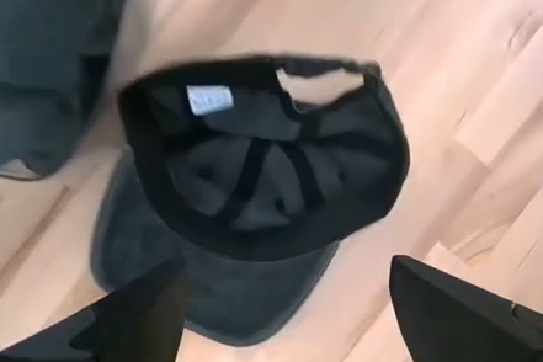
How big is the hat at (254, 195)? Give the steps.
Actual size ≈ 20.4 cm
Edges: (116, 172), (382, 217)
Size in pixels = sqrt((382 - 116)^2 + (217 - 172)^2) = 270 px
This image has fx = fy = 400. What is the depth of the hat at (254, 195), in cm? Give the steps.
Distance from the camera = focal length * actual size / size in pixels = 400 * 20.4 / 270 = 30.2 cm
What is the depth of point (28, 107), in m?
0.195
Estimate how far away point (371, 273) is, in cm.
35.5
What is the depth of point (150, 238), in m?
0.312
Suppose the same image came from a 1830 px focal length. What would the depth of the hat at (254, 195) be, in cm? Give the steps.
Distance from the camera = focal length * actual size / size in pixels = 1830 * 20.4 / 270 = 138.3 cm
